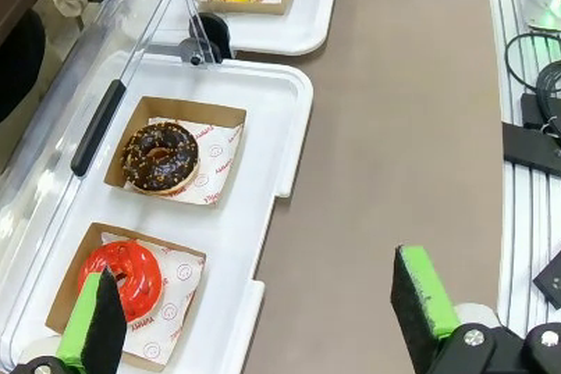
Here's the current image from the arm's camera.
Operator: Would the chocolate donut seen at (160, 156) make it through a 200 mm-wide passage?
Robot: yes
